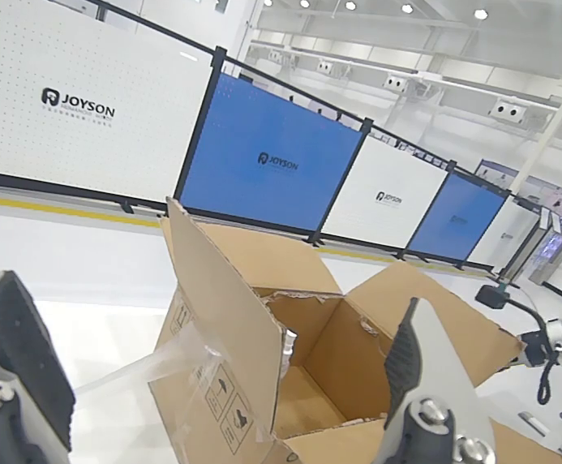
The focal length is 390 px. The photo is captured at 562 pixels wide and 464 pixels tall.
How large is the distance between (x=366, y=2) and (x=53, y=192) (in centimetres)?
725.2

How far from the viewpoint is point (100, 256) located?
1966 millimetres

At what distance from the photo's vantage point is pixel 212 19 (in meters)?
7.486

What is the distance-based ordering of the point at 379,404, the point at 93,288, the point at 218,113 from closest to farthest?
the point at 379,404 < the point at 93,288 < the point at 218,113

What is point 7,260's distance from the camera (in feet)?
5.166

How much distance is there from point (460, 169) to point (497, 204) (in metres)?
1.013

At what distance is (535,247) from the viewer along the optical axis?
539.9cm

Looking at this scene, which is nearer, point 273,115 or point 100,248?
point 100,248

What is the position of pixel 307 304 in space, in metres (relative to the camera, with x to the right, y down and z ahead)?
(0.043, 0.113, 0.612)

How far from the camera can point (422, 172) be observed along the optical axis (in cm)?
401.3

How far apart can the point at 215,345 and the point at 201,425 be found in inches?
4.11

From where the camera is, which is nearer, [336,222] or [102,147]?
[102,147]

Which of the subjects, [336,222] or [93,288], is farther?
[336,222]

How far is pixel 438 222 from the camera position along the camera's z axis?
4.492m

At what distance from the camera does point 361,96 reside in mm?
7418

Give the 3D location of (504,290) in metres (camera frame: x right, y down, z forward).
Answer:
(0.375, 0.101, 0.702)

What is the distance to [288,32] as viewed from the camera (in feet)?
24.895

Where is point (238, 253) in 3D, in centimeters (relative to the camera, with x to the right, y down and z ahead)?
(-6.2, 3.1, 57.3)

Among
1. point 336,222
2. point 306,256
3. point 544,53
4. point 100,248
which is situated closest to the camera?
point 306,256

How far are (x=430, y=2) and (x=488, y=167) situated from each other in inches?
114.64

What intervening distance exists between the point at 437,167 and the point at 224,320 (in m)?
4.126

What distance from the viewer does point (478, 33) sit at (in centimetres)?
712.5

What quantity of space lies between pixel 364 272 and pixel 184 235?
329.8 centimetres
